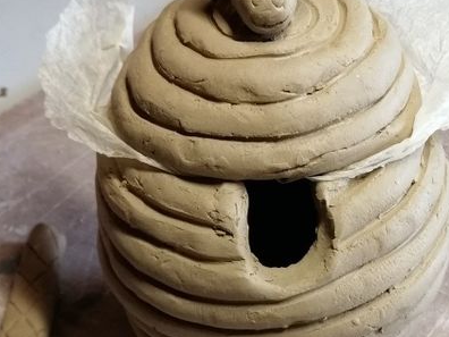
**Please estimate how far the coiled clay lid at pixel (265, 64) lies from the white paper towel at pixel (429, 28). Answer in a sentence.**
A string stretched from the coiled clay lid at pixel (265, 64) to the white paper towel at pixel (429, 28) would measure 11 cm.

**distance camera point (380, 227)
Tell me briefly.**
The depth of point (380, 227) is 41 cm.

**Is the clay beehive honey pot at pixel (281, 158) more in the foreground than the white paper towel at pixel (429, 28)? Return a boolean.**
true

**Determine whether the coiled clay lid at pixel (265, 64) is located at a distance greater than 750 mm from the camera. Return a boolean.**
false

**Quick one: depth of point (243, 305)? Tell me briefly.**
Point (243, 305) is at a depth of 41 cm.

